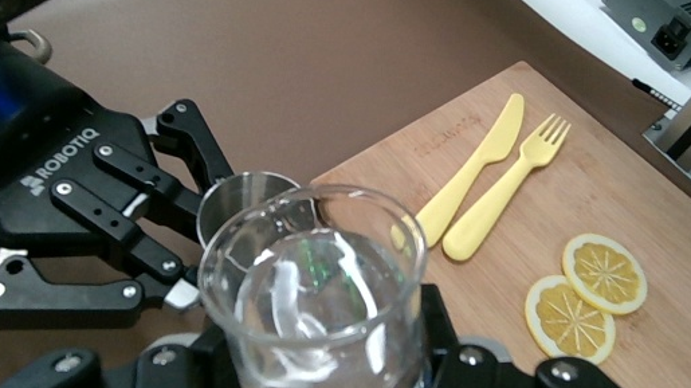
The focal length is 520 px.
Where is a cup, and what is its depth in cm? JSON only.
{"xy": [310, 277], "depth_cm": 14.4}
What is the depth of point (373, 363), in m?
0.117
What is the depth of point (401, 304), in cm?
11.9
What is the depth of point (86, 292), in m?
0.203
